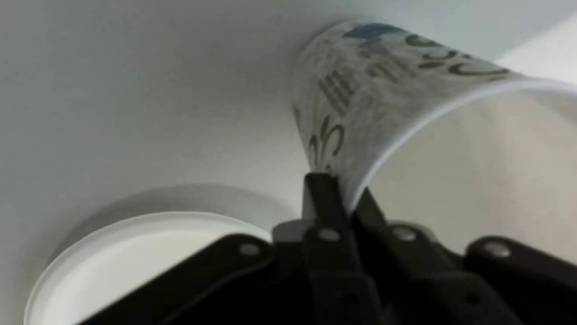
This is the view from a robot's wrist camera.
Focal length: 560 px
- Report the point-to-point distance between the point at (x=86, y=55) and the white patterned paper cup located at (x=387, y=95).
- 0.131m
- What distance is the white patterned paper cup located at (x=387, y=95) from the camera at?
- 0.162m
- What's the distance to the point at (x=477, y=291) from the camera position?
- 0.103m
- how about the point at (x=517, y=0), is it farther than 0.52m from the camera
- nope
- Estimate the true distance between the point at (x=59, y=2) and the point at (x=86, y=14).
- 0.011m
